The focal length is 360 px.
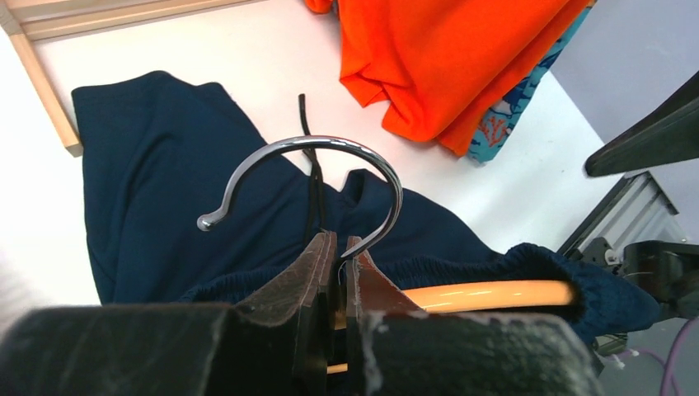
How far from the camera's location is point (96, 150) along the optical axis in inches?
13.17

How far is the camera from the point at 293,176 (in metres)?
0.404

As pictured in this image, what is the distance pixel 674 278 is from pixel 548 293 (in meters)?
0.350

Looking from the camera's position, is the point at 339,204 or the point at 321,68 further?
the point at 321,68

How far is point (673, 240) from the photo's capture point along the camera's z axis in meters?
0.631

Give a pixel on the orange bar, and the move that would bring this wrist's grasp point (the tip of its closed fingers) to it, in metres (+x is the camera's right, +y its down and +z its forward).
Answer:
[486, 295], offset (0.059, 0.022, -0.003)

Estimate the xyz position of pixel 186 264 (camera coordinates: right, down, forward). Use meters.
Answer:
(-0.156, 0.058, 0.331)

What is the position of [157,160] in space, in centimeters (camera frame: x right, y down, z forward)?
(-19.4, -4.1, 35.0)

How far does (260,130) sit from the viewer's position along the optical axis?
41.5 cm

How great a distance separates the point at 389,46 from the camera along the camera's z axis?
1.452ft

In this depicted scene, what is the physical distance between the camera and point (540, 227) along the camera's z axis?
52.6cm

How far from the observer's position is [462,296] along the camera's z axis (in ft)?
0.472

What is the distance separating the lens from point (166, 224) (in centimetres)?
33.9

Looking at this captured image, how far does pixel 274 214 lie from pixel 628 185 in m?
0.628

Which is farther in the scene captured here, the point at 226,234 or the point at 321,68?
the point at 321,68

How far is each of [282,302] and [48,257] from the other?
1.124 ft

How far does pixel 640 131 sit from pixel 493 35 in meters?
0.177

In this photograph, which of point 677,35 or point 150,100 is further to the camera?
point 677,35
